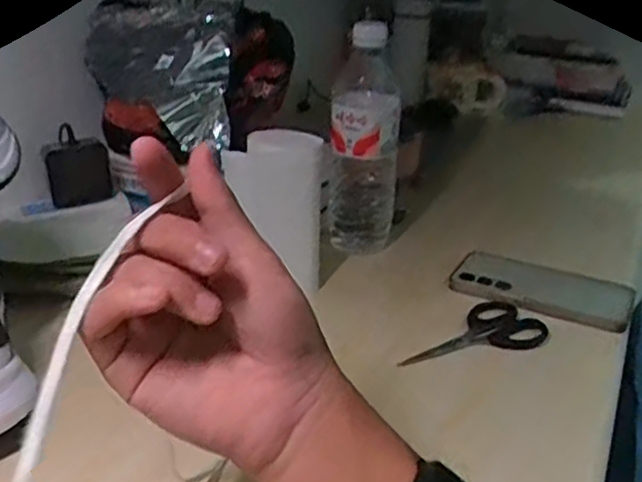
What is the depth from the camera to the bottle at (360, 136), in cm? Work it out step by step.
Edge pixels: (367, 19), (361, 253)
Real span across the line of sight ~ 23.1 cm
Apparent span = sqrt((367 - 361)**2 + (253 - 19)**2) = 234 px
Focal length ~ 690 px
Distance = focal length * real span / apparent span = 690 * 23.1 / 234 = 68.1 cm
